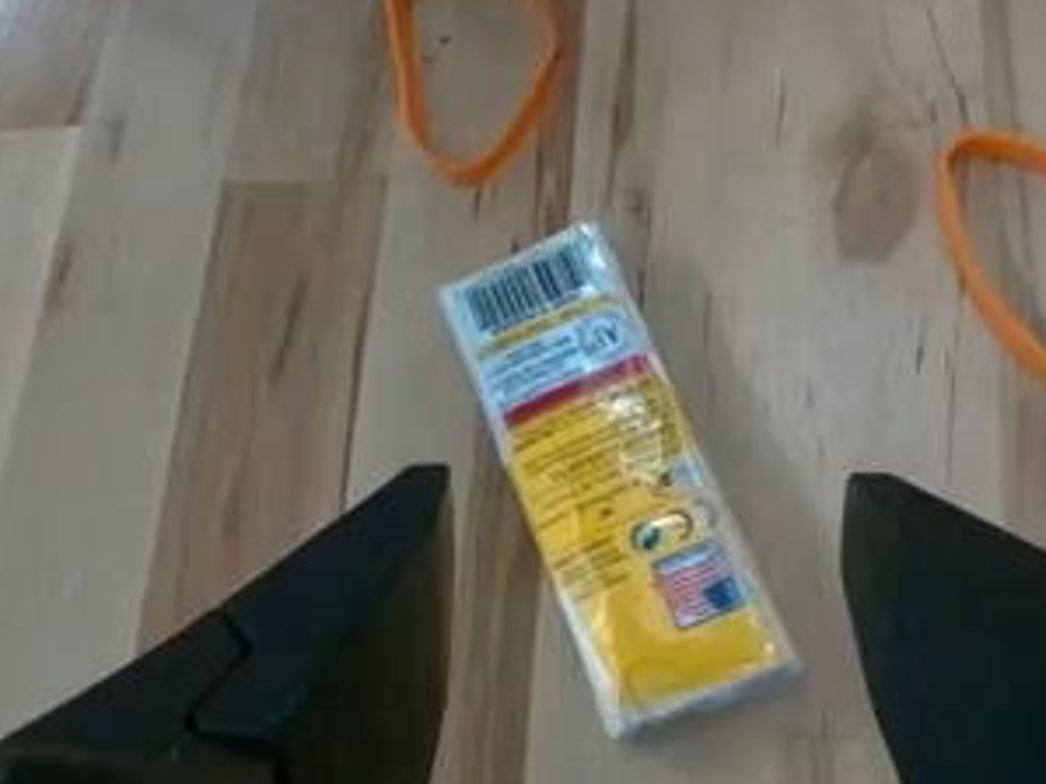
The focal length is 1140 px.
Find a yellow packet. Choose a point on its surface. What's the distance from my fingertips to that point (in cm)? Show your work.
Where the fingertips would meet: pixel (647, 542), depth: about 11.0 cm
Yellow packet: pixel (613, 474), depth: about 21.5 cm
Ahead = object depth - fingertip depth = 21.5 - 11.0 = 10.5 cm
Right of the fingertips: about 0.4 cm
Down from the fingertips: about 0.6 cm
Straight-line distance = sqrt(ahead^2 + right^2 + down^2) = sqrt(10.5^2 + 0.4^2 + 0.6^2) = 10.5 cm
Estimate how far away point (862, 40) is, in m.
0.249
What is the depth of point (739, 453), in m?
0.225
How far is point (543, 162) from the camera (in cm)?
25.8
